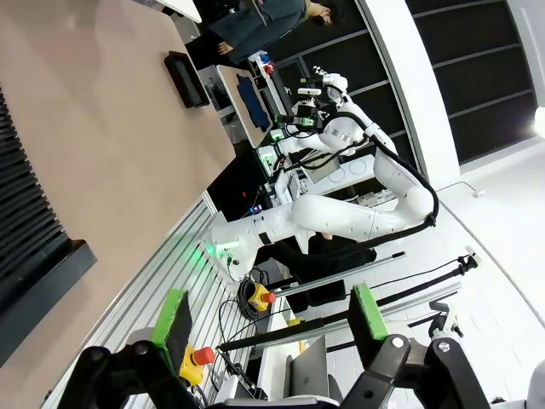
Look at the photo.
Q: Depth ordering question: pixel (229, 377) in front of pixel (412, 159) relative to the camera? Answer yes or no.
A: yes
Q: Depth ordering question: pixel (442, 149) in front of pixel (463, 227) relative to the camera? Answer yes or no.
A: no
Q: Depth ordering question: pixel (314, 326) in front of pixel (494, 179) relative to the camera? Answer yes or no.
A: yes
Q: Give the depth of pixel (509, 99) relative to the camera. Use m.
A: It's 3.99m away.
Q: If you stretched a string from pixel (494, 179) straight to pixel (463, 227), how long would it be, in m?
A: Close to 1.34m.
Q: what is distance between pixel (314, 326) and pixel (442, 149)
Use m.
A: They're about 4.72m apart.
